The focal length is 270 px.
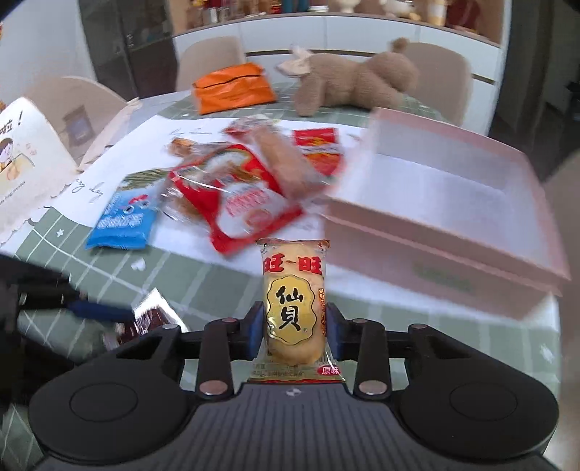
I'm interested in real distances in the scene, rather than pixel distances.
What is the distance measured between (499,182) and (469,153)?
62 mm

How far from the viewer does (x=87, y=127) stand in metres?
0.516

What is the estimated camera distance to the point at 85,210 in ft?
1.004

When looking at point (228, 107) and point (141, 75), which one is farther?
point (141, 75)

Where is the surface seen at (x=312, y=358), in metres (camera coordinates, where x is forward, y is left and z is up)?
(0.121, -0.009, -0.054)

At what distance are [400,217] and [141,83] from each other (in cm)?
190.9

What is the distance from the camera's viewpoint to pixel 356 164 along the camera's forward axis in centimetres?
23.1

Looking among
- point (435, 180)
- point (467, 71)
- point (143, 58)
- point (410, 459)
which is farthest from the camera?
point (143, 58)

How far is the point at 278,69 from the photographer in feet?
1.322

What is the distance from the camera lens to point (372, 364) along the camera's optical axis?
6.6 cm

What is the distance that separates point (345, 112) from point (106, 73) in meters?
1.933

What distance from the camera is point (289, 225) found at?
0.256 m

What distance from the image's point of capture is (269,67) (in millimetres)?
1121

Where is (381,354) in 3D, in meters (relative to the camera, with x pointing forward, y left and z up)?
(0.071, -0.026, -0.032)

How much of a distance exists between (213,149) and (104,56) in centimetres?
193.2

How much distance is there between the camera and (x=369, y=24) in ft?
2.794

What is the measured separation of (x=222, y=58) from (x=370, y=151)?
1092mm

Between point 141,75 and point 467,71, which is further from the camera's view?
point 141,75

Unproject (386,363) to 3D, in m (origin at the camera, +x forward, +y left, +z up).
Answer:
(0.066, -0.026, -0.033)

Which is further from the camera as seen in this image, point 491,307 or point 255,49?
point 255,49

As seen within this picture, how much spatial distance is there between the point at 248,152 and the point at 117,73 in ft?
6.100

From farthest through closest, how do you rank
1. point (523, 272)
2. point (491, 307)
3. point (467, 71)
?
point (467, 71)
point (491, 307)
point (523, 272)

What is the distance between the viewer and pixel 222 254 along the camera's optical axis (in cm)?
23.8
